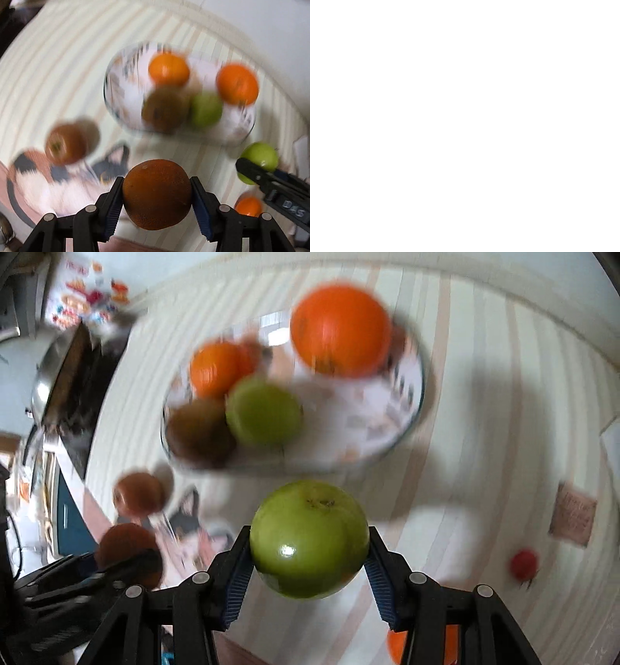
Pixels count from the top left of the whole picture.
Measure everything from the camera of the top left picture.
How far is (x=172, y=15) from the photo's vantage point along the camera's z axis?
0.967 feet

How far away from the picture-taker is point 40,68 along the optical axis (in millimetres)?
223

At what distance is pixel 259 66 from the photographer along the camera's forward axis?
30.9 cm

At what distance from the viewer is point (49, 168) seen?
19.9cm

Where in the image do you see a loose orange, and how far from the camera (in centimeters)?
[247, 206], 20.5 centimeters

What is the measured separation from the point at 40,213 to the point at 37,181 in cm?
6.3

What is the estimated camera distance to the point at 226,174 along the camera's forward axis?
0.250 metres

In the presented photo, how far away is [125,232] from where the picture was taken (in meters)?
0.201

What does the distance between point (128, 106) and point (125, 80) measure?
45 millimetres

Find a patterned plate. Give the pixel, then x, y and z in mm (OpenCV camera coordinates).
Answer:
(126, 97), at (-46, -47, 234)

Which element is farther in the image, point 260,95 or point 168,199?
point 260,95

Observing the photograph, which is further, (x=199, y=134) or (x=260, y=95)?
(x=260, y=95)

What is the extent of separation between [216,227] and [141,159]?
180 mm

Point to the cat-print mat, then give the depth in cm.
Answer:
(57, 194), 19.3 cm

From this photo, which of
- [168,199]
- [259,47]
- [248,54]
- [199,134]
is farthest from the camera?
[248,54]

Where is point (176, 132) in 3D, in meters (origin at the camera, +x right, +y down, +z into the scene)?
(0.034, 0.010, 0.235)

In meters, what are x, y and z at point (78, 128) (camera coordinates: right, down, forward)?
(-0.119, 0.002, 0.211)

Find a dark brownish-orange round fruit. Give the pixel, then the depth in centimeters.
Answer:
(157, 199), 8.7 centimeters

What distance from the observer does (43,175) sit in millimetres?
194

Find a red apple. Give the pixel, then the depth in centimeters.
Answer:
(65, 144), 16.4 centimeters

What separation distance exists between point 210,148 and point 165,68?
15.8 centimetres

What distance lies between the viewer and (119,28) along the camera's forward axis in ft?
0.874
